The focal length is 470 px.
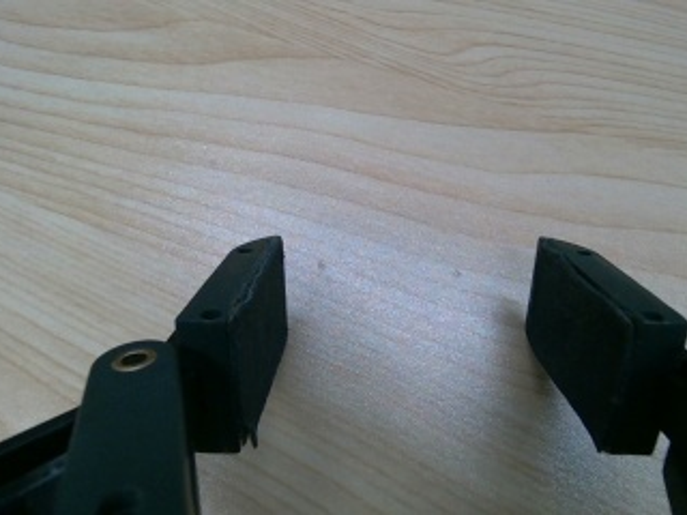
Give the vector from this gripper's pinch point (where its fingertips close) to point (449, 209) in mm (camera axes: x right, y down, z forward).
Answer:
(13, -19, 10)

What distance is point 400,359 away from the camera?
0.338ft

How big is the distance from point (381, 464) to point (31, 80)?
15.8 cm

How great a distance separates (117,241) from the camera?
0.122 metres

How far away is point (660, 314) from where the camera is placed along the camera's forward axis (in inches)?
2.47

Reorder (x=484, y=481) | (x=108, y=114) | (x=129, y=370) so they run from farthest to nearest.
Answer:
(x=108, y=114)
(x=484, y=481)
(x=129, y=370)

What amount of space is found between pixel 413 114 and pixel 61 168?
0.102m

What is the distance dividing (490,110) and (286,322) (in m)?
0.089

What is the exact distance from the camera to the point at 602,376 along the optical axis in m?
0.068

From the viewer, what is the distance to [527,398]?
9.7 cm

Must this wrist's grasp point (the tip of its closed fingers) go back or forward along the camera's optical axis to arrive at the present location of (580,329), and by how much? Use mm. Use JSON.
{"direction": "back", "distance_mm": 38}

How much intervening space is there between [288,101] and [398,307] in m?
0.075

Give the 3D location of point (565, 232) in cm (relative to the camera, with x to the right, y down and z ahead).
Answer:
(5.7, -0.6, 11.7)

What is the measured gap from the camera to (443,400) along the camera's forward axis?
0.098 meters

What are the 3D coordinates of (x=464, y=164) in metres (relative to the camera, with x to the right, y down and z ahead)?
(0.034, -0.026, 0.129)

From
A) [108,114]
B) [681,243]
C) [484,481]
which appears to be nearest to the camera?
[484,481]

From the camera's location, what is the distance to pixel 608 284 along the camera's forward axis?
0.071 metres

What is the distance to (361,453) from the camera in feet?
0.308

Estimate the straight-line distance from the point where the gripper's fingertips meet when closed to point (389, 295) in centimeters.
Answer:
0.5

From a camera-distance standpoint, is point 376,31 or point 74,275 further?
point 376,31

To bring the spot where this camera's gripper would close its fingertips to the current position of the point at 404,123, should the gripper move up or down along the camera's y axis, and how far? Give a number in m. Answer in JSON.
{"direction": "up", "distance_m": 0.046}

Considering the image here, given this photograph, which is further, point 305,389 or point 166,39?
point 166,39

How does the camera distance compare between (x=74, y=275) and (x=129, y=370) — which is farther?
(x=74, y=275)

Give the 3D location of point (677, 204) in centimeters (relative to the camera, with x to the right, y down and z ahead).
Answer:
(9.0, -1.4, 11.9)

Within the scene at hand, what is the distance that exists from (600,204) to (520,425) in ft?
0.210

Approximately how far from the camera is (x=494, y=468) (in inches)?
3.58

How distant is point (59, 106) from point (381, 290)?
0.116 meters
